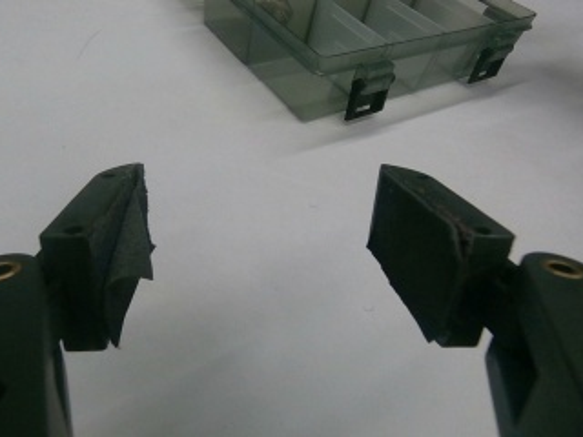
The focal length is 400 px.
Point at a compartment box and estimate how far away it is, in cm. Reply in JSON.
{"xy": [354, 64], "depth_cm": 20.7}
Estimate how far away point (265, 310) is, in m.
0.151
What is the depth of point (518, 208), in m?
0.207
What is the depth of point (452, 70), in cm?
26.7
